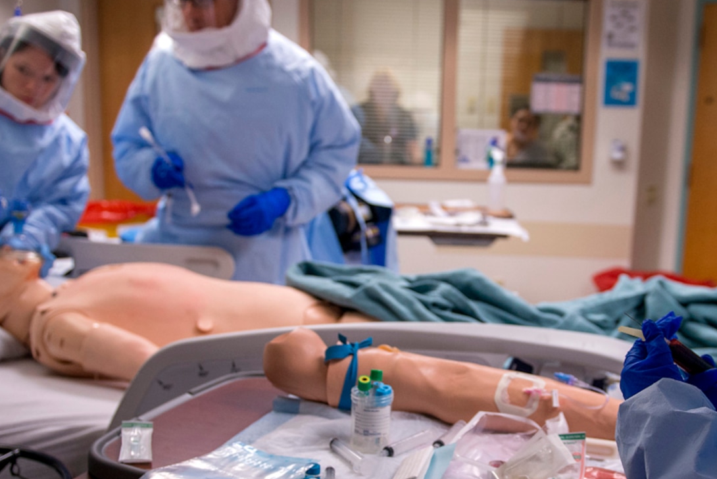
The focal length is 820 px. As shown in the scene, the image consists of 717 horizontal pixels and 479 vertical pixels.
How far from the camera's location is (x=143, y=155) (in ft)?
10.3

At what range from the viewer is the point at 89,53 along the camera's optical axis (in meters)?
5.58

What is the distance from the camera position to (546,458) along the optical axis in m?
1.21

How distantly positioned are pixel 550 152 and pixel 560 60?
0.62 metres

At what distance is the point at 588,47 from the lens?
5.50 metres

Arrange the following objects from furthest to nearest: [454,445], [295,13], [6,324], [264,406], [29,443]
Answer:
[295,13] → [6,324] → [29,443] → [264,406] → [454,445]

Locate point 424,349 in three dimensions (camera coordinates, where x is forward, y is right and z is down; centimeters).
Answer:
(179, 15, 24)

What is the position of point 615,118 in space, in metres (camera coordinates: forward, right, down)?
(5.52, 1.74, -0.82)

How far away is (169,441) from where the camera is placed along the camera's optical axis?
55.2 inches

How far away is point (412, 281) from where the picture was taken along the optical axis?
7.50ft

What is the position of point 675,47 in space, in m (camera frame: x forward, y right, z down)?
(5.61, 2.19, -1.33)

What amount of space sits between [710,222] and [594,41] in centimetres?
151

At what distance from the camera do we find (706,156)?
5.60 metres

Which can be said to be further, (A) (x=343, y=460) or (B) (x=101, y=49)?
(B) (x=101, y=49)

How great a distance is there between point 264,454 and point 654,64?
499 cm

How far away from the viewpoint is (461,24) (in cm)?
561

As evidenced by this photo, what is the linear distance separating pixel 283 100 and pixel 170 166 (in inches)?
18.4

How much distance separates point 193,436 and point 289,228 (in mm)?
1814

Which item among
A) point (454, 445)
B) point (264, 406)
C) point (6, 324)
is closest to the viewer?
point (454, 445)

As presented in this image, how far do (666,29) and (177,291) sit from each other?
435cm

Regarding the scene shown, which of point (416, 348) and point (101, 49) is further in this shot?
point (101, 49)

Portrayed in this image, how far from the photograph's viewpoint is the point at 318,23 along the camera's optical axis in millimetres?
5648
